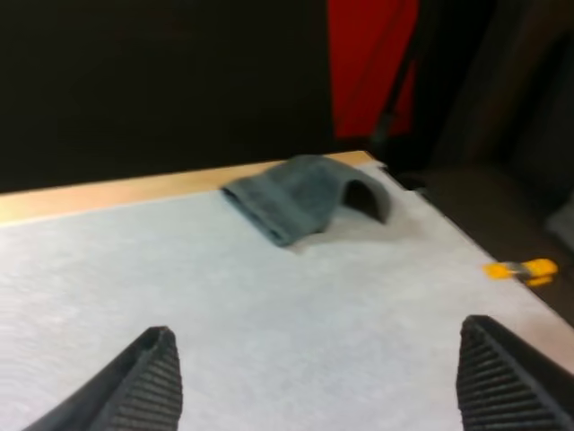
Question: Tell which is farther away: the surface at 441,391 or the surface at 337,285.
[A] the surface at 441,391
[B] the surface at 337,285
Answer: B

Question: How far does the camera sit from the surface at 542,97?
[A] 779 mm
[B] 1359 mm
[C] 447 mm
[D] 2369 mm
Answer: B

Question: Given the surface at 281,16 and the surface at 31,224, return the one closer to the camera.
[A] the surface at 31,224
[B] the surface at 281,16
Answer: A

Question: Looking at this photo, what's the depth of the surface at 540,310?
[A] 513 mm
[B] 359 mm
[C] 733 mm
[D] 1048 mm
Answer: C

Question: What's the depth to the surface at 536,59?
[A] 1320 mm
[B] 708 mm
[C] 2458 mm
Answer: A

